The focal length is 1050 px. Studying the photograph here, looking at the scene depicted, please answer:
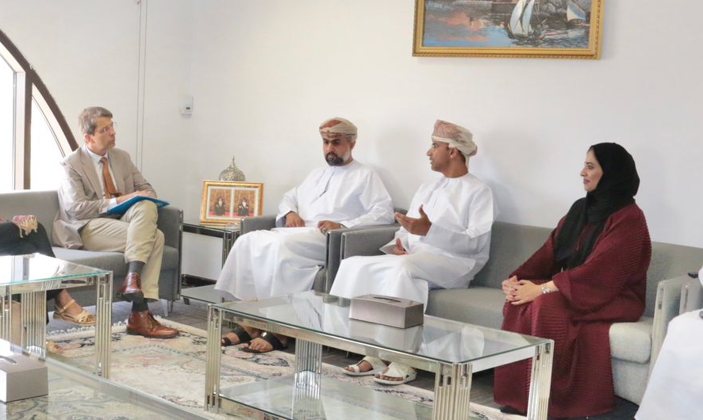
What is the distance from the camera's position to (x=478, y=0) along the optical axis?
627 cm

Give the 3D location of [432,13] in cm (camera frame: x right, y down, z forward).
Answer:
(48, -119, 647)

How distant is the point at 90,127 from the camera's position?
649 centimetres

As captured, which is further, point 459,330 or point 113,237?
point 113,237

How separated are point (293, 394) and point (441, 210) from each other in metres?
1.76

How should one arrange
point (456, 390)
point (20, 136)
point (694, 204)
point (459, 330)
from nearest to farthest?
point (456, 390), point (459, 330), point (694, 204), point (20, 136)

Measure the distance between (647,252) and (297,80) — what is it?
2.94m

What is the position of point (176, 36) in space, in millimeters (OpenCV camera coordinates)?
(-1308, -1304, 7787)

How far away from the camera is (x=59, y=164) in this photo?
24.0 ft

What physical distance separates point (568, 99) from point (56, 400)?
12.3 feet

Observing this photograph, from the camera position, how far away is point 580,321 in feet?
16.3

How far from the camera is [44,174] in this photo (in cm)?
730

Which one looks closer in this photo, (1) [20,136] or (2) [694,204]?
(2) [694,204]

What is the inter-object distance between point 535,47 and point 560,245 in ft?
4.06

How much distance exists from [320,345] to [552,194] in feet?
6.10

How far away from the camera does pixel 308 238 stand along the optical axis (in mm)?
6177

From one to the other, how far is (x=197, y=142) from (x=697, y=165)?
12.3ft

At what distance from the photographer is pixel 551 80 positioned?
6.04m

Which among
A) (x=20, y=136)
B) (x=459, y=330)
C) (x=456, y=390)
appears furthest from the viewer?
(x=20, y=136)

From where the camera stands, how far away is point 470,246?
5.89 metres

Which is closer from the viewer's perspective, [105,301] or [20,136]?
[105,301]

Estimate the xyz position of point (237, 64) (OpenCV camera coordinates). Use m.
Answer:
(-0.83, -1.06, 7.61)

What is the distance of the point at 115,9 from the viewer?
24.1 ft
